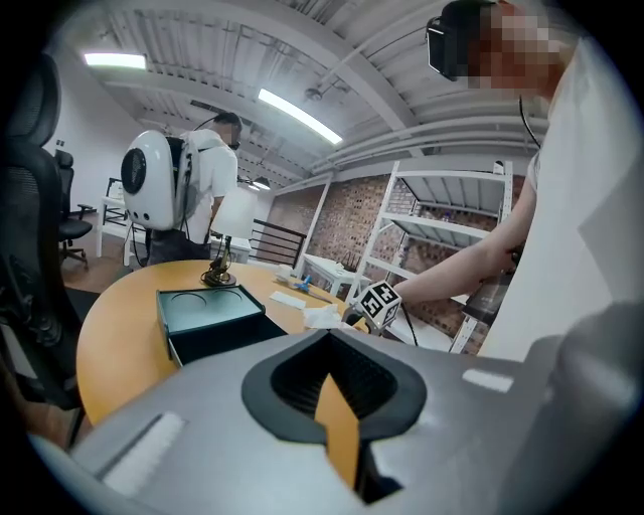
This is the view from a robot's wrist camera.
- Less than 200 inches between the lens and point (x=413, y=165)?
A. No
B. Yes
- B
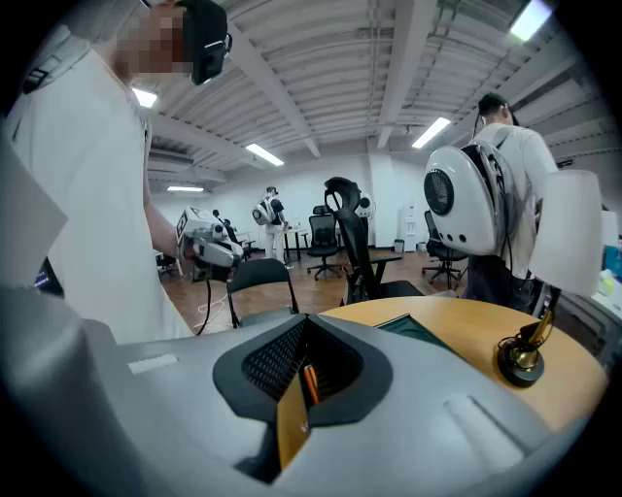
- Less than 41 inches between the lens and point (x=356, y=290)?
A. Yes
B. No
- A
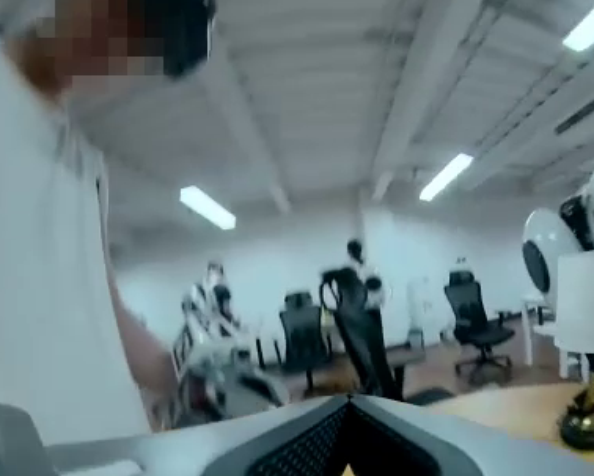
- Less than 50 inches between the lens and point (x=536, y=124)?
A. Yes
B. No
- B
